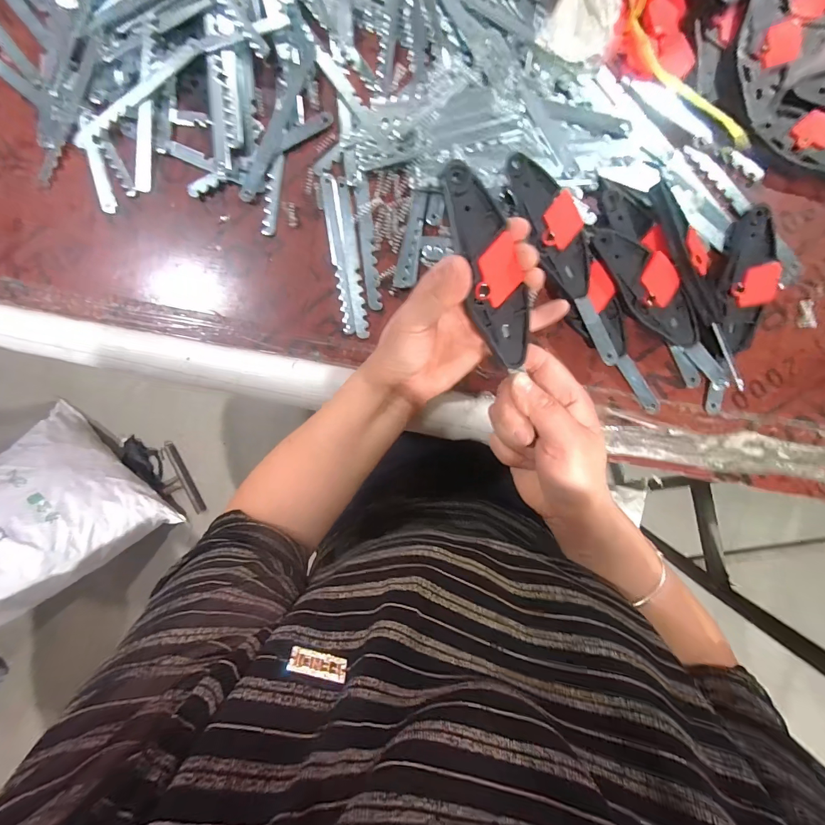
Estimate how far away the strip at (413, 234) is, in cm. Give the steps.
Opposite edges: (424, 190), (403, 290)
Actual size ≈ 9.3 cm
Size in pixels = sqrt((424 - 403)^2 + (290 - 190)^2) = 102 px
Focal length ≈ 380 px
Depth = focal length * actual size / size in pixels = 380 * 9.3 / 102 = 34.6 cm
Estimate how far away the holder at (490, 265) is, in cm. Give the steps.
Opposite edges: (467, 165), (509, 371)
Actual size ≈ 13.3 cm
Size in pixels = sqrt((509 - 467)^2 + (371 - 165)^2) = 210 px
Depth = focal length * actual size / size in pixels = 380 * 13.3 / 210 = 24.1 cm
